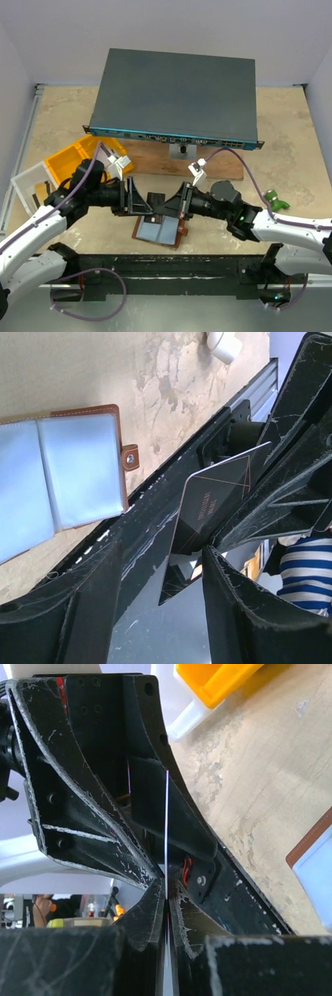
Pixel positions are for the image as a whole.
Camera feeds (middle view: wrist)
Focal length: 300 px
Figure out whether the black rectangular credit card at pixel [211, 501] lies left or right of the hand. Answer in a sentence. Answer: To bring the tool in line with the black rectangular credit card at pixel [211, 501], nudge it right.
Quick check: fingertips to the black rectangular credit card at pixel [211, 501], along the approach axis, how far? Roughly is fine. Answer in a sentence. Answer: The forward distance from the fingertips along the gripper's axis to the black rectangular credit card at pixel [211, 501] is 10 mm.
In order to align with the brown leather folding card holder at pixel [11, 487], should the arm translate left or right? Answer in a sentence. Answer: Measured against the claw, the brown leather folding card holder at pixel [11, 487] lies left.
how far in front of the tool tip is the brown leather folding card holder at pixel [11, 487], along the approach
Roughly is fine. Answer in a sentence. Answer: Ignoring sideways offset, the brown leather folding card holder at pixel [11, 487] is ahead of the fingertips along the gripper's axis by 67 mm.
